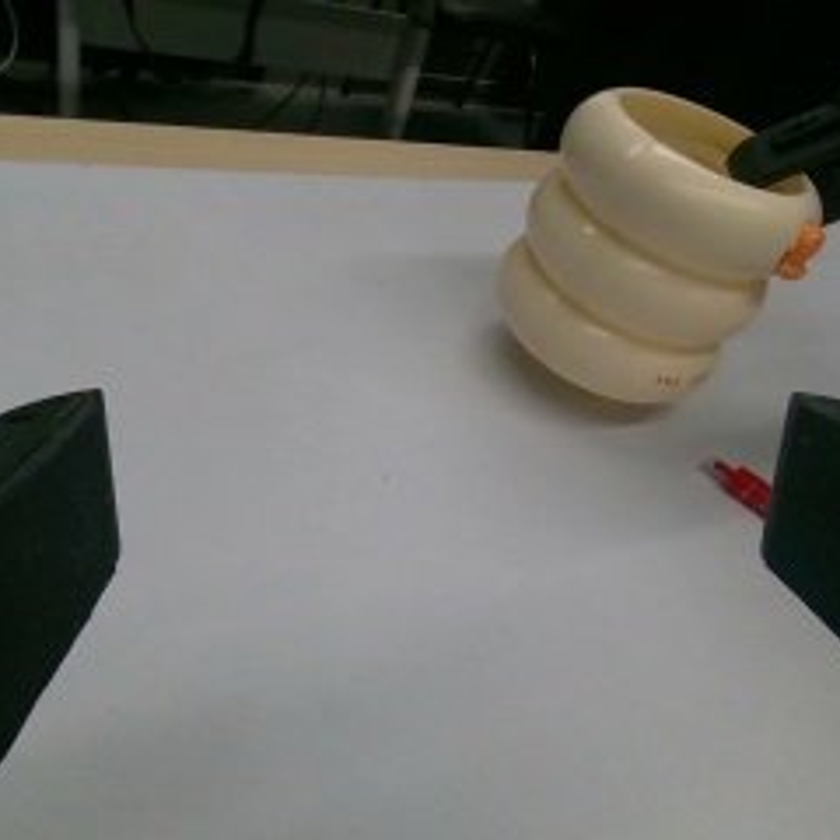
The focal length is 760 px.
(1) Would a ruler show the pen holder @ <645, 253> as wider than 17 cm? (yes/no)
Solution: no
